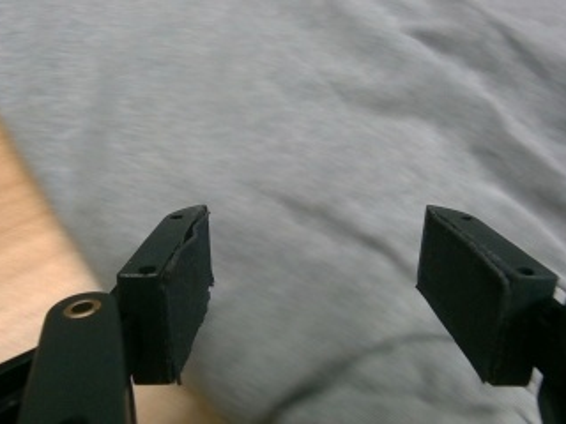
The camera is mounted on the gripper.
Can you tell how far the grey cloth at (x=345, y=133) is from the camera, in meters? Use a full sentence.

The photo places the grey cloth at (x=345, y=133) at a depth of 0.184 m.

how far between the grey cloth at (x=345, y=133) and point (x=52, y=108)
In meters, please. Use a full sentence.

The grey cloth at (x=345, y=133) and point (x=52, y=108) are 0.134 m apart.

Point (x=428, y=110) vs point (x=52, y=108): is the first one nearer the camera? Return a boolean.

False

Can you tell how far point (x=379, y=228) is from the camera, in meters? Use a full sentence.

The photo places point (x=379, y=228) at a depth of 0.157 m.

